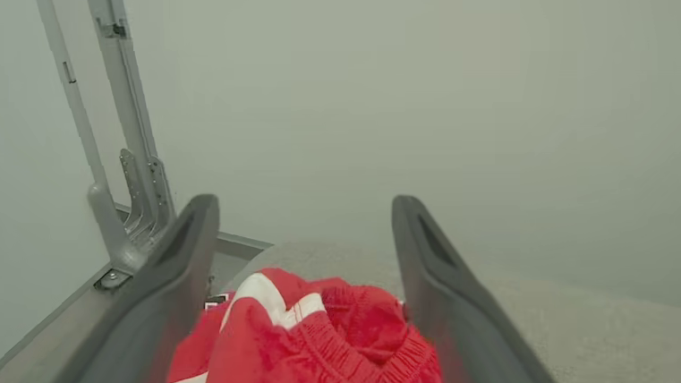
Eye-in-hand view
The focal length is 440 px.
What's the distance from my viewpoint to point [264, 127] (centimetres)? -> The depth is 74.8 cm.
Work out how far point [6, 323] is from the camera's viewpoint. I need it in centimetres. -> I'd say 63.9 cm.
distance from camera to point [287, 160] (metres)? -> The depth is 0.770 m.
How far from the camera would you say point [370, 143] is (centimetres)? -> 70.3 cm.
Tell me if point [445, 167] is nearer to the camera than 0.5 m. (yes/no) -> no
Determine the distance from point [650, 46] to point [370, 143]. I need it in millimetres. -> I'd say 363 mm.
